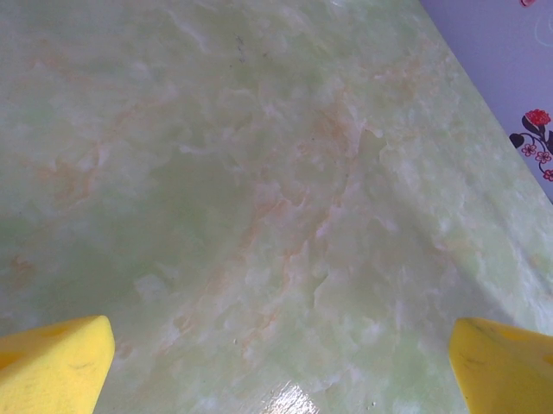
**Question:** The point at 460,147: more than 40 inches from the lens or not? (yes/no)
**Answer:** No.

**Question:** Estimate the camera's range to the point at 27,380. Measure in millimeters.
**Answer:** 63 millimeters.

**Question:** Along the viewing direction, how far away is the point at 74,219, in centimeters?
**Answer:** 17.0 centimeters.

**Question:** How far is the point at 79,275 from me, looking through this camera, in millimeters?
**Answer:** 163 millimeters.

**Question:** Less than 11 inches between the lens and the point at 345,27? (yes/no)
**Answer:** No.

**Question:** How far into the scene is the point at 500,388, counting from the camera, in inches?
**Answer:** 2.9 inches.

